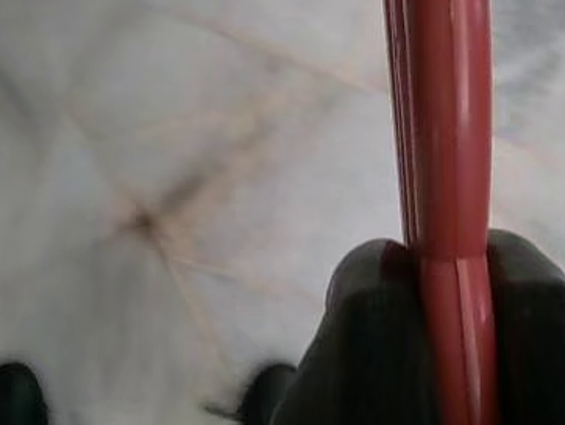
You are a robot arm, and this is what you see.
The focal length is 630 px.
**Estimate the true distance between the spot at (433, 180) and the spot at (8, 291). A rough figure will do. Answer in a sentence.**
Measured point to point, the spot at (433, 180) and the spot at (8, 291) are 66 centimetres apart.

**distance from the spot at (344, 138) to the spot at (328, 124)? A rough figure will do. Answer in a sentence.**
The vector from the spot at (344, 138) to the spot at (328, 124) has a length of 2 centimetres.

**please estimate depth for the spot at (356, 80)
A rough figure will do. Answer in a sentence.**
From the viewpoint of this photo, the spot at (356, 80) is 65 centimetres away.

